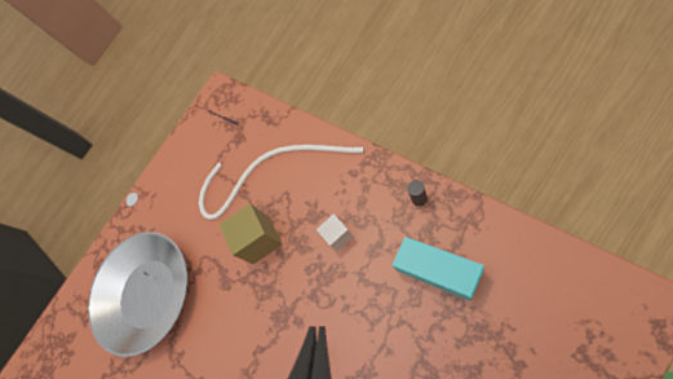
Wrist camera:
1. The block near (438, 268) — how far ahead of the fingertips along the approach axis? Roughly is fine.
about 20 centimeters
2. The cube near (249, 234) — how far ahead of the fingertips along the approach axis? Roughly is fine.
about 26 centimeters
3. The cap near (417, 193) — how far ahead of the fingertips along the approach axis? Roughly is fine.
about 24 centimeters
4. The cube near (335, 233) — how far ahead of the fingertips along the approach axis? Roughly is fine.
about 25 centimeters
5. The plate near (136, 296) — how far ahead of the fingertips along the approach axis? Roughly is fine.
about 32 centimeters
